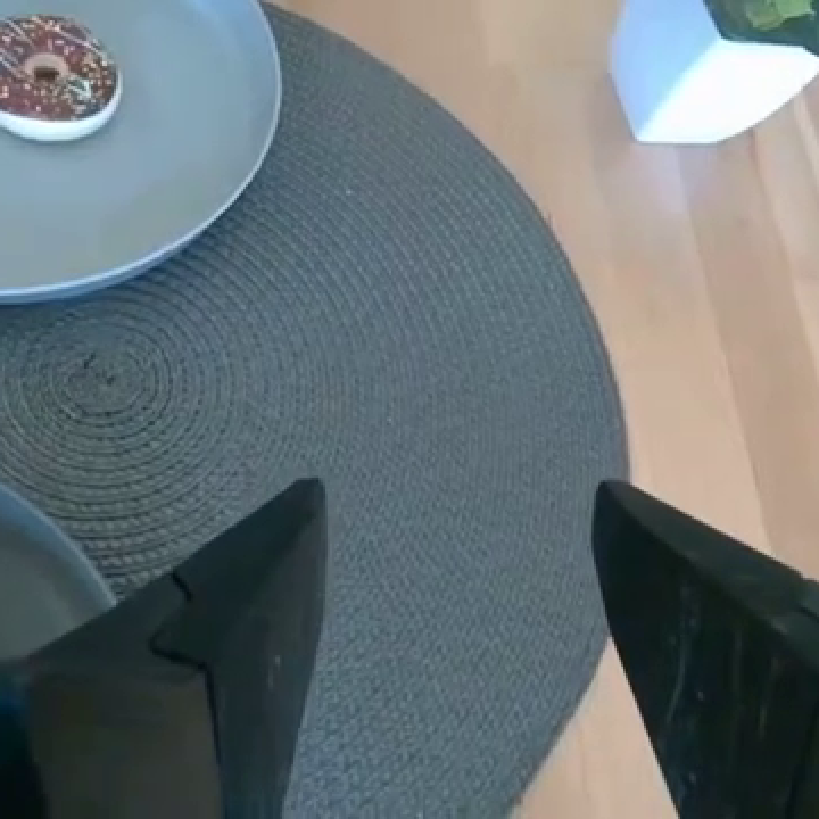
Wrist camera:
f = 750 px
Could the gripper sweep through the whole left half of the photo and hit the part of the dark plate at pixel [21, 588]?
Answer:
Yes.
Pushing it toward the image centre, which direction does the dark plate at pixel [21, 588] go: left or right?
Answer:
Right.
